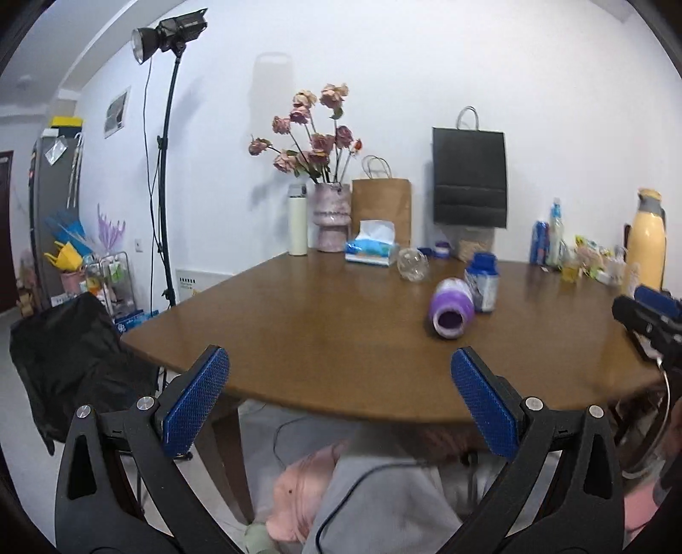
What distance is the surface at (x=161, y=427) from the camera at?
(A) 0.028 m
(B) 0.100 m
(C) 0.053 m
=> (C)
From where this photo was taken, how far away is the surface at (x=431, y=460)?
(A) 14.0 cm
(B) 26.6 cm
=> (B)
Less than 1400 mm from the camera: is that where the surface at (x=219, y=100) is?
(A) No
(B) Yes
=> (B)
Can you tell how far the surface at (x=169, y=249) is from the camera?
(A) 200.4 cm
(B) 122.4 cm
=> (B)
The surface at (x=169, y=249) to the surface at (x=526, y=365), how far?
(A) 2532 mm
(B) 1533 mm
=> (B)
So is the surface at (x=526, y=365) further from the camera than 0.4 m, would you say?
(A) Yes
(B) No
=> (B)
